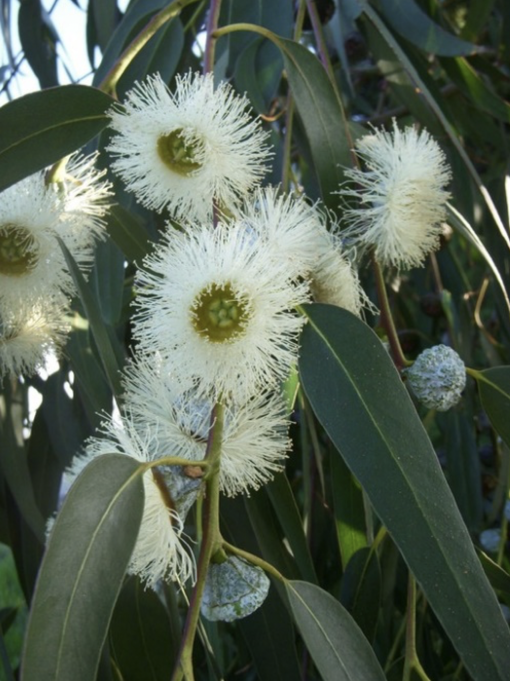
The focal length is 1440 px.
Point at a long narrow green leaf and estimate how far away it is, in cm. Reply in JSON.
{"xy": [315, 111], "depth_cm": 49.4}
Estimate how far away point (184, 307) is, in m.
0.427
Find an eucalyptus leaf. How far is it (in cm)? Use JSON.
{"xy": [98, 325], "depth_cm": 45.8}
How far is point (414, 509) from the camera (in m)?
0.413
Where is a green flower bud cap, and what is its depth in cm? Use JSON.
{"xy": [233, 590], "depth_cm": 40.9}
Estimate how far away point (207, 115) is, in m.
0.448
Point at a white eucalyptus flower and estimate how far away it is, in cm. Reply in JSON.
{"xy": [218, 311], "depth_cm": 43.1}
